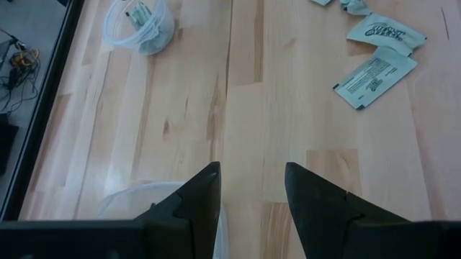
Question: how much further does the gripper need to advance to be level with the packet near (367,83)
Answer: Approximately 11.8 centimeters.

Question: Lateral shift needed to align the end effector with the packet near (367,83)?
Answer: Right by 11.3 centimeters.

